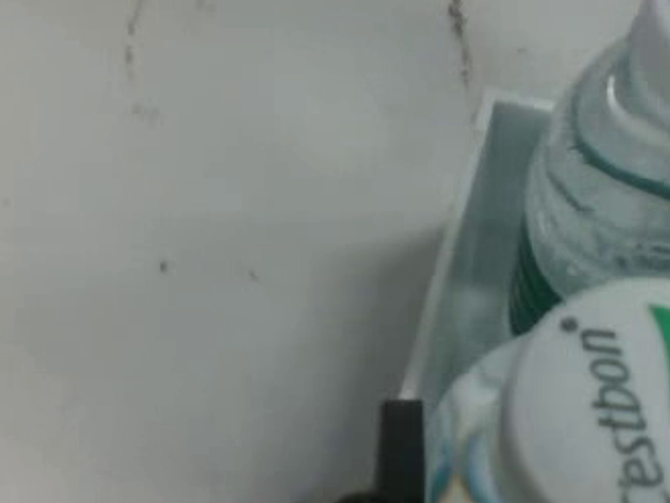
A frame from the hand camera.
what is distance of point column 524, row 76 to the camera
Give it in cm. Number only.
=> 43.0
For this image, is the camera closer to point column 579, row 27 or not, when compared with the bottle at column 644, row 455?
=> no
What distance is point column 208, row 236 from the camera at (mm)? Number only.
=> 415
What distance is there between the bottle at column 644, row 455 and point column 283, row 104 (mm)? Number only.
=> 314
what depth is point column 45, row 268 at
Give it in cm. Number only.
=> 41.6
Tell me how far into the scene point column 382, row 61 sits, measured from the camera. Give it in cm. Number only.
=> 43.7
